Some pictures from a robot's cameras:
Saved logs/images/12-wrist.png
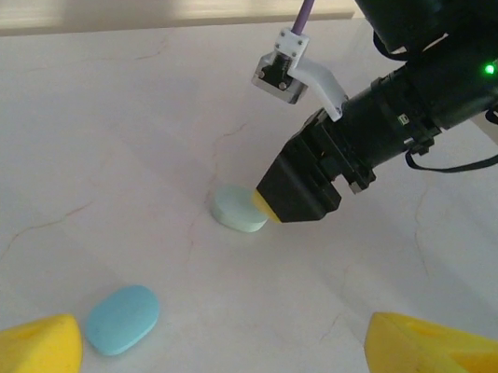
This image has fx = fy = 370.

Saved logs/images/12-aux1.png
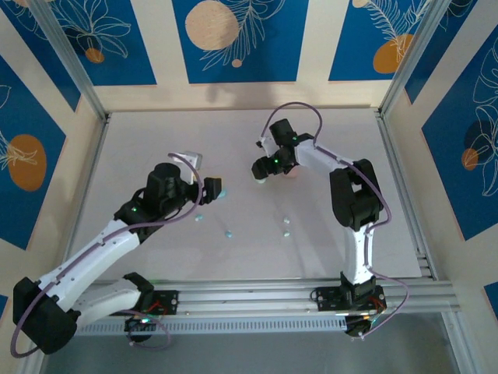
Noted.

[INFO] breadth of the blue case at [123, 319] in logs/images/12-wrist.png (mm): 42
